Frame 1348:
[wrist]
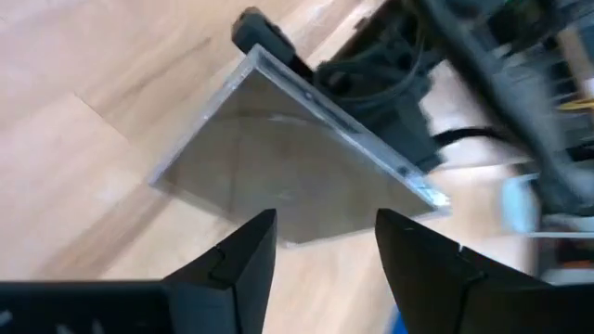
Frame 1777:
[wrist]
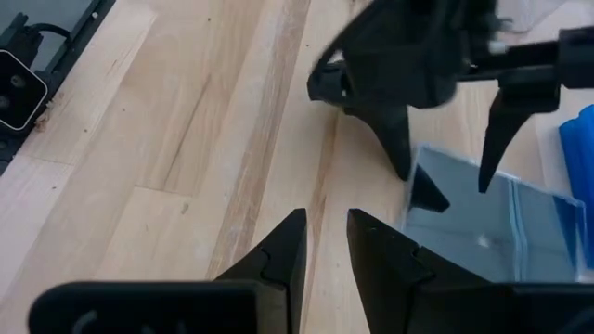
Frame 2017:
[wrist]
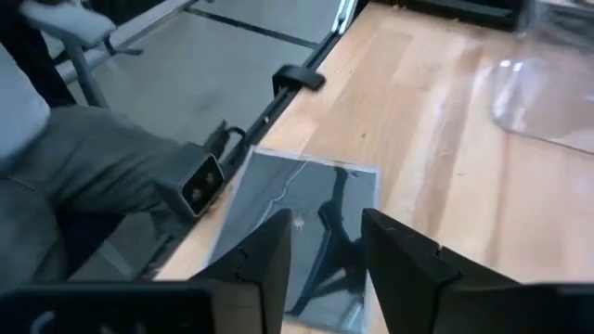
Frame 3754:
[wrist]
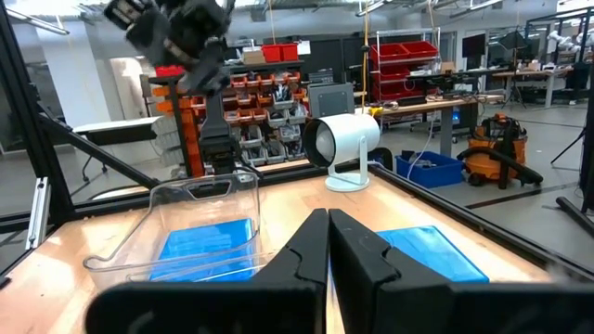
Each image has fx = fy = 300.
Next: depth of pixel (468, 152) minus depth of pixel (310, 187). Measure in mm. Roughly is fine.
About 1887 mm.
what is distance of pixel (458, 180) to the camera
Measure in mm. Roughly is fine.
About 2634 mm.
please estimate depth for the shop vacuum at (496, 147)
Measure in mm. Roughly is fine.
About 2451 mm.
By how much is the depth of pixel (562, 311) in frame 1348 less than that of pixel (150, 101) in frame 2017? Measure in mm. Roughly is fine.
1539 mm.
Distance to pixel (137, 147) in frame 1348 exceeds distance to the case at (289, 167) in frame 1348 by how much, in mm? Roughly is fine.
About 36 mm.
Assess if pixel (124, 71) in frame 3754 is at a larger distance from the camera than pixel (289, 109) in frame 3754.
Yep.
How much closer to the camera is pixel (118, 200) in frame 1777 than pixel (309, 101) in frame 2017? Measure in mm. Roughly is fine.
129 mm.
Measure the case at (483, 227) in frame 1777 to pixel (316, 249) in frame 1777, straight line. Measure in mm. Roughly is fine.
About 133 mm.
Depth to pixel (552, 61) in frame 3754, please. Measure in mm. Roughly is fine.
About 4532 mm.
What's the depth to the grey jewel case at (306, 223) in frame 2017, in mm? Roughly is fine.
About 252 mm.
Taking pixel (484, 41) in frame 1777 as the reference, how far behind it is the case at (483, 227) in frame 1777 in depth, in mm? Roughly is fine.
About 62 mm.
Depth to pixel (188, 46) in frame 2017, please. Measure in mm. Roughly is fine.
About 1869 mm.
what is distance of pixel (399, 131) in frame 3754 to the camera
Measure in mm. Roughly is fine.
About 3781 mm.
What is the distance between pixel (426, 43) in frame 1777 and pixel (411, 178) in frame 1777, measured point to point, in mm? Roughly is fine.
About 131 mm.
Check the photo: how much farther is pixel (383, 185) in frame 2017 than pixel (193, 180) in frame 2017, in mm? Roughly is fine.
About 47 mm.
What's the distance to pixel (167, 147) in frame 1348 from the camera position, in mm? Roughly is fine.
About 212 mm.
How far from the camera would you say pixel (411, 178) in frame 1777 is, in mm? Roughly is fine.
About 241 mm.
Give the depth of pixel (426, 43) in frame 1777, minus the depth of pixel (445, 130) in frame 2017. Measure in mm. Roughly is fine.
-180 mm.
